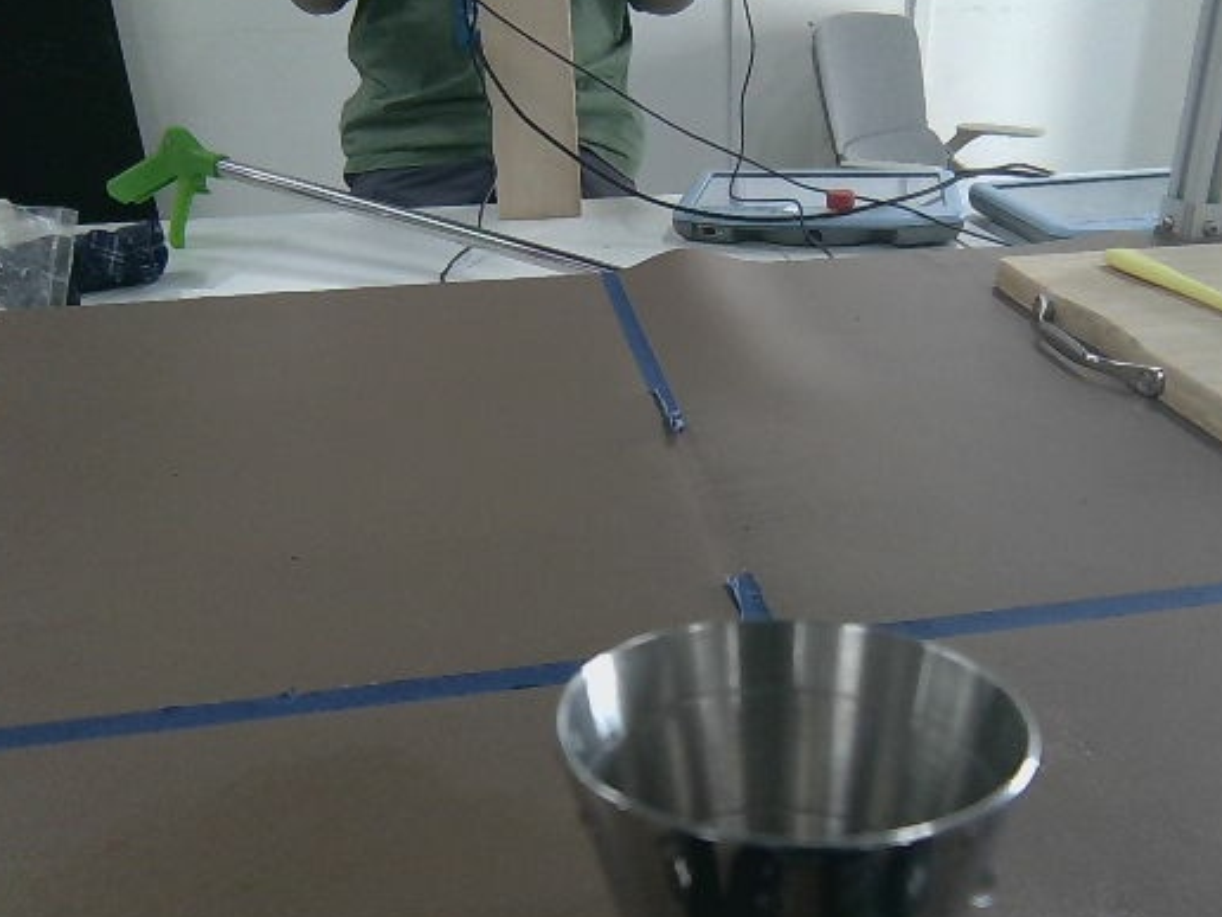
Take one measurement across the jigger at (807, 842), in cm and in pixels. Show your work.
Actual span ~ 6.1 cm
Opposite edges: (593, 842), (988, 842)
Span in pixels = 988 - 593 = 395 px
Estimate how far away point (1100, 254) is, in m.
0.624
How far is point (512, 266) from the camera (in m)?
1.032
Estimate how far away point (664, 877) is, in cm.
16.4
